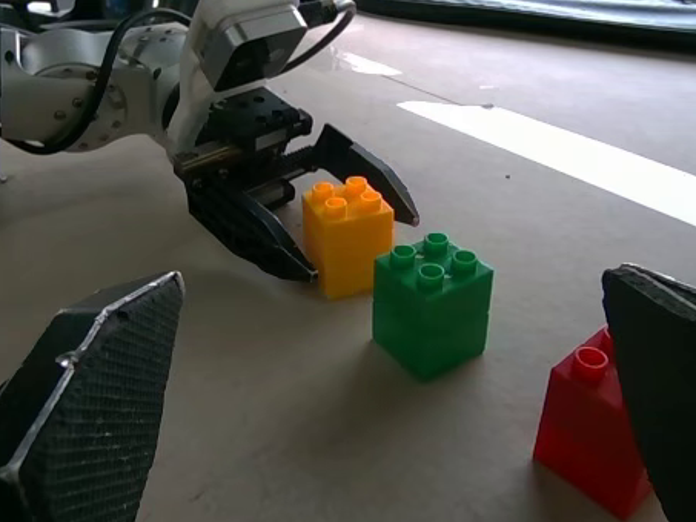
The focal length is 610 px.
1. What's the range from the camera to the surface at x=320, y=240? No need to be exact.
26 centimetres.
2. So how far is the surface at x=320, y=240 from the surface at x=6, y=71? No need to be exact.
Best guess: 19 centimetres.
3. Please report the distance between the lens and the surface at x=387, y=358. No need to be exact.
It's about 24 centimetres away.
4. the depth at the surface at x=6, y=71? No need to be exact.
About 30 centimetres.
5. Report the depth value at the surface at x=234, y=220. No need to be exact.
28 centimetres, roughly.
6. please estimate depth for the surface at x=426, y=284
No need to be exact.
The camera is 21 centimetres from the surface at x=426, y=284.
